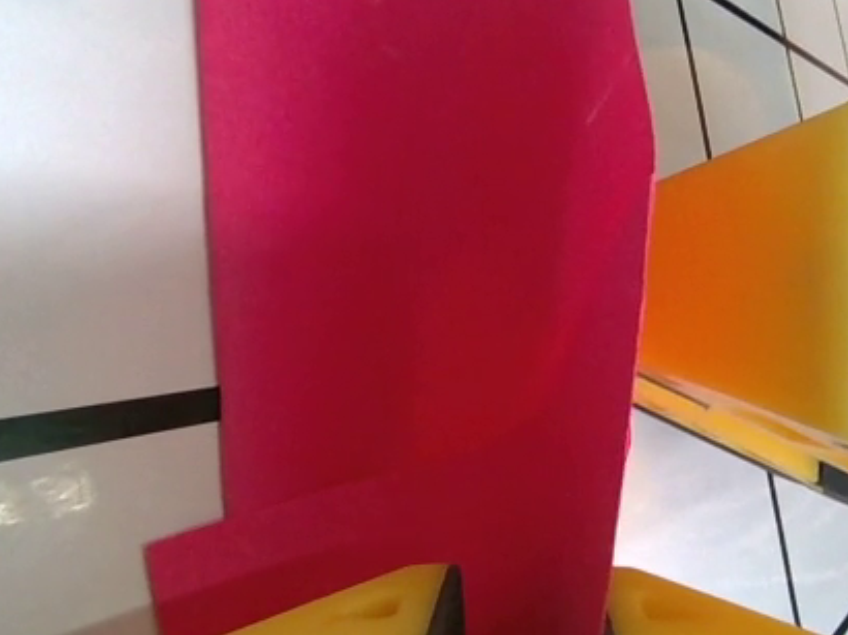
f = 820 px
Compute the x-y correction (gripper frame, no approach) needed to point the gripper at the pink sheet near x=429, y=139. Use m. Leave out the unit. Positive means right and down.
(-0.01, -0.04)
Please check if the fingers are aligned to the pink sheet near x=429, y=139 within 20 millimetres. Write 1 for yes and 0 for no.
0
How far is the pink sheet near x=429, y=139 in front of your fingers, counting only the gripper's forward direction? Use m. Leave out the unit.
0.06
